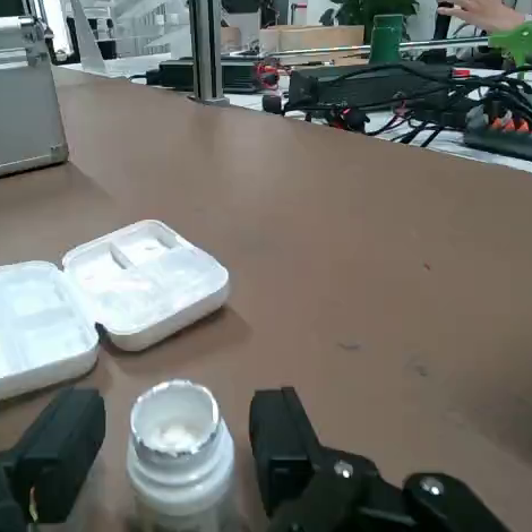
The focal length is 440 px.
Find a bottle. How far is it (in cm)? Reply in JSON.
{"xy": [181, 452], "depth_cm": 12.0}
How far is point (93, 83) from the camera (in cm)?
111.3
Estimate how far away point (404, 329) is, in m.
0.235
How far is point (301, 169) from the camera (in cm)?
46.4
